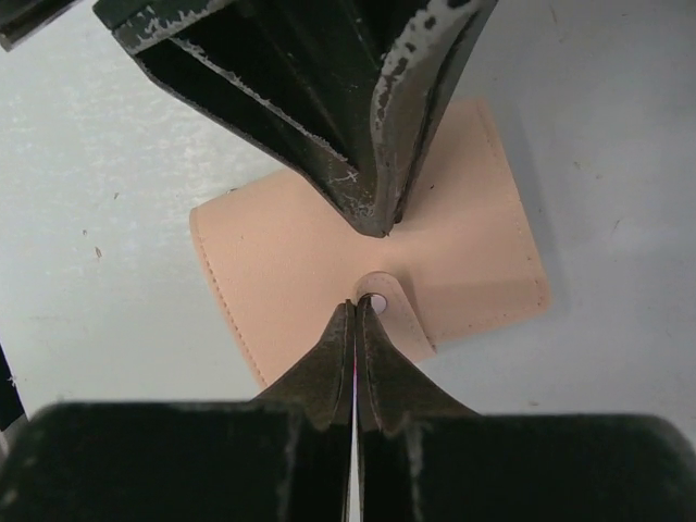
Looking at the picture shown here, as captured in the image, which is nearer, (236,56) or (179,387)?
(236,56)

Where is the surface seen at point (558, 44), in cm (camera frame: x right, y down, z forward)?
(6.8, -7.0, 14.9)

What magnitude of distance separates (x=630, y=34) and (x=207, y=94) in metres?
0.132

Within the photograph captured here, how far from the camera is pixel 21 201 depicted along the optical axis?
18.2 cm

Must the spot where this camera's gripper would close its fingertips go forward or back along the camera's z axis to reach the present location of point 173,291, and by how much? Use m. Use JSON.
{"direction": "forward", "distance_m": 0.038}

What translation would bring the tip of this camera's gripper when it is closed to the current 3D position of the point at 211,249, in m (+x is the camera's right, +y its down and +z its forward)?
(-0.047, -0.021, 0.007)

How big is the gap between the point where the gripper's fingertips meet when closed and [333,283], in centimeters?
1.3

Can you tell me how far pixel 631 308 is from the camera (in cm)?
17.2

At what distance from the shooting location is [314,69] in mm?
91

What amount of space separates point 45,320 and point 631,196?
233mm

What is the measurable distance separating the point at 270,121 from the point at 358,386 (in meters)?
0.069

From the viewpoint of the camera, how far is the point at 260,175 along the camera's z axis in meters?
0.170

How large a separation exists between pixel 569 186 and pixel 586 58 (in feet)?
0.137

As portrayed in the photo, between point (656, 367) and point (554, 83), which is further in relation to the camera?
point (656, 367)

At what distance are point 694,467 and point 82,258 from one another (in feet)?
0.665

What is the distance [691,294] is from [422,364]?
0.103 metres

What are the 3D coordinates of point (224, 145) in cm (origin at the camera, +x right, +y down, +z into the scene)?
(-4.4, -4.1, 16.8)

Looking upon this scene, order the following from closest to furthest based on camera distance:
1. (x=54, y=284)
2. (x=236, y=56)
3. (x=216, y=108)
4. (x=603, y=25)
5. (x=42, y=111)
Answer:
(x=236, y=56) → (x=216, y=108) → (x=603, y=25) → (x=42, y=111) → (x=54, y=284)

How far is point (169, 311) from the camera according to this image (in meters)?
0.190

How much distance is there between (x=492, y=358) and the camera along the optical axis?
183mm

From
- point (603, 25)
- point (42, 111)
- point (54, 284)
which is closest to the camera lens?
point (603, 25)

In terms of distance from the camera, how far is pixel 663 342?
17.5 centimetres

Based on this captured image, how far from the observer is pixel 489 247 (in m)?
0.146

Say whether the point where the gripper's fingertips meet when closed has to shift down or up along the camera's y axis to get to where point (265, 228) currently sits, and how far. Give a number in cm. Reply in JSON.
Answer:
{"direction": "up", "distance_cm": 2.7}

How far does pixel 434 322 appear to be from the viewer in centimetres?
15.5

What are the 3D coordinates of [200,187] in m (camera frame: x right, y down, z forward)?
(-0.054, -0.027, 0.174)

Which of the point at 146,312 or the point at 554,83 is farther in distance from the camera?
the point at 146,312
